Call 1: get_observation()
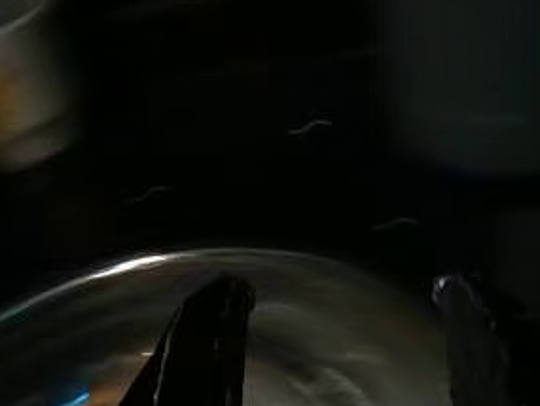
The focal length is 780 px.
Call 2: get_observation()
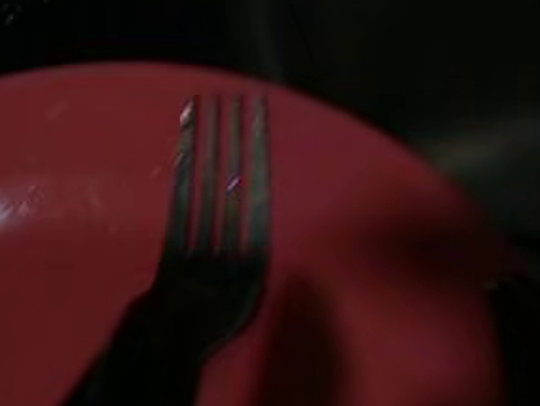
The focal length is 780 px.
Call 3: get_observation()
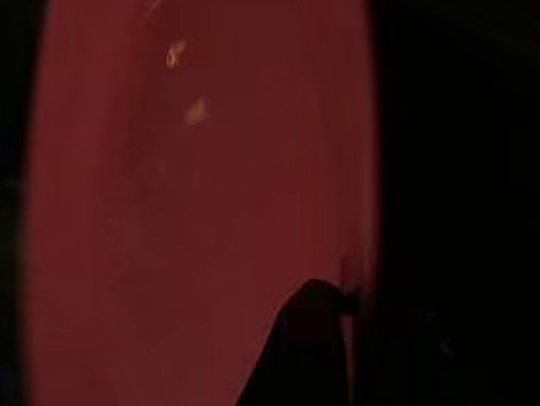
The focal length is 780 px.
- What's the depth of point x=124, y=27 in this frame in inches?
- I'd estimate 8.4 in.
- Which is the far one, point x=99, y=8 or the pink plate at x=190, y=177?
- Farther: point x=99, y=8
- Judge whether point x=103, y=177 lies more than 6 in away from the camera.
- Yes.
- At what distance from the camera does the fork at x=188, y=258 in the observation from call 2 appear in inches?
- The depth is 6.3 in.
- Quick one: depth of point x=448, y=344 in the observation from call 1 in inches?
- It's roughly 4.0 in from the lens.
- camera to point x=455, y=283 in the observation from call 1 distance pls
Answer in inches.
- 4.1 in or so.
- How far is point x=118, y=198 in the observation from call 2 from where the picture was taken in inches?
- Roughly 6.9 in.
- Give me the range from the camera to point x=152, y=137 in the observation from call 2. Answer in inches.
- It's 6.9 in away.
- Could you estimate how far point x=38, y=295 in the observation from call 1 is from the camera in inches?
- Point x=38, y=295 in the observation from call 1 sits about 9.8 in away.
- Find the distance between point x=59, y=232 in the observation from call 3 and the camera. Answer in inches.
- I'd estimate 9.4 in.
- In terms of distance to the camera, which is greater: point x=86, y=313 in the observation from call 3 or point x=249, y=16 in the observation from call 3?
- That would be point x=86, y=313 in the observation from call 3.
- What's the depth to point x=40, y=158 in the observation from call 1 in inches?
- Roughly 17.5 in from the viewpoint.
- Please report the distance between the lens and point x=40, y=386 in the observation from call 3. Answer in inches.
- It's 9.2 in away.
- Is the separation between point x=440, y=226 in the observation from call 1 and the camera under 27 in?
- Yes.
